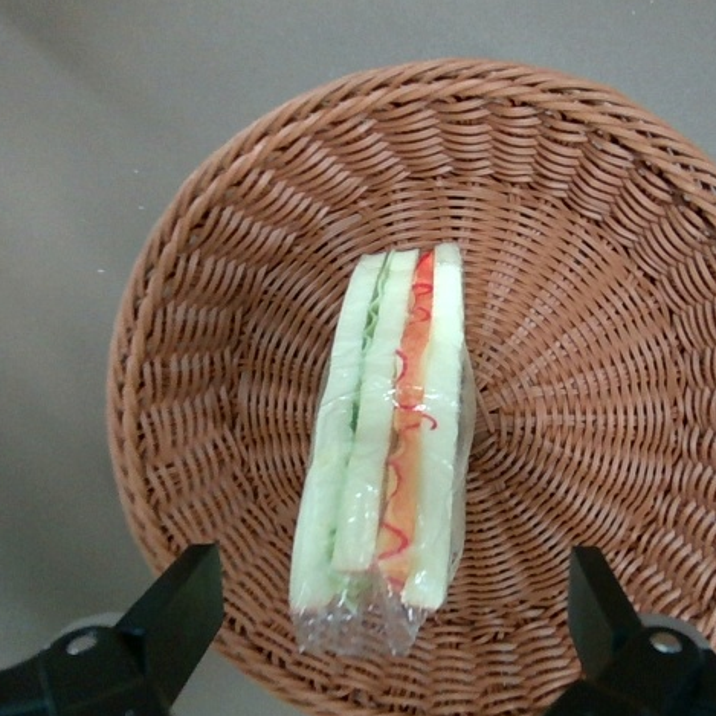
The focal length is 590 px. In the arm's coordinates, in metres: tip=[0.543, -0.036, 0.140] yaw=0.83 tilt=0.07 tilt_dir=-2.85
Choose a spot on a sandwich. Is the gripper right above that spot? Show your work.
Sandwich: pixel (385, 467)
Where the gripper would land: (408, 525)
Gap right in the picture ~ -0.009 m
Gap up in the picture ~ 0.015 m
Picture right, in the arm's axes = (cos(yaw), sin(yaw)) = (cos(0.83), sin(0.83)) = (0.675, 0.738)
Picture up, in the arm's axes = (-sin(yaw), cos(yaw)) = (-0.738, 0.675)
Move = gap right * picture right + gap up * picture up = -0.009 * (0.675, 0.738) + 0.015 * (-0.738, 0.675) = (-0.017, 0.003) m
New position = tip + move = (0.543, -0.036) + (-0.017, 0.003) = (0.526, -0.033) m
Distance to move = sqrt((-0.017)**2 + 0.003**2) = 0.017 m
Lined up (within 0.02 m)? 0.017 < 0.02, so yes
